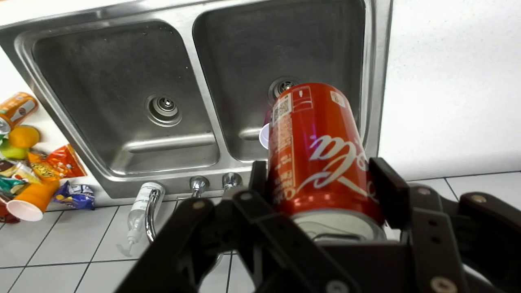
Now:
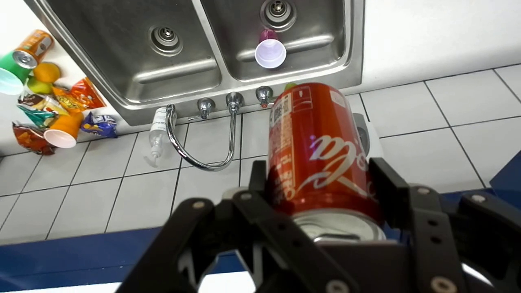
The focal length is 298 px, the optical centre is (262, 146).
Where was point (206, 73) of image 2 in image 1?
[204, 148]
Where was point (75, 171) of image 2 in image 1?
[39, 245]
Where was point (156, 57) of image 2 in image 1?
[151, 126]
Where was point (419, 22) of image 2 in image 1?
[441, 118]
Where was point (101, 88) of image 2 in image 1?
[84, 157]
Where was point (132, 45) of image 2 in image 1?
[126, 112]
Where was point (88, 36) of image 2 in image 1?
[79, 101]
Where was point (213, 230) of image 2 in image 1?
on the gripper
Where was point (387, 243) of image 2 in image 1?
on the gripper
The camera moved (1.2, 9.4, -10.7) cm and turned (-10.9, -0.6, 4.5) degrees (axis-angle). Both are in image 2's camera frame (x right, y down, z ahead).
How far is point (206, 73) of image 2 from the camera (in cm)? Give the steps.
In image 1: (204, 148)
Lens distortion: small
Corrected for the turn = (204, 148) rotated by (10.9, 0.6, -4.5) degrees = (204, 95)
Disparity in y = 95 - 73 = 22 px
Pixels from centre = 95 - 146 = -51 px
Depth = (focal length * move down - pixels from centre * move ahead) / disparity = (298 * 9.4 - (-51) * (-10.7)) / 22 = (2801.2 - 545.7) / 22 = 2255.5 / 22 = 102.5 cm
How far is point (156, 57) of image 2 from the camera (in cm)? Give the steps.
In image 1: (151, 126)
Lens distortion: small
Corrected for the turn = (151, 126) rotated by (10.9, 0.6, -4.5) degrees = (148, 77)
Disparity in y = 77 - 57 = 20 px
Pixels from centre = 77 - 146 = -69 px
Depth = (focal length * move down - pixels from centre * move ahead) / disparity = (298 * 9.4 - (-69) * (-10.7)) / 20 = (2801.2 - 738.3) / 20 = 2062.9 / 20 = 103.1 cm
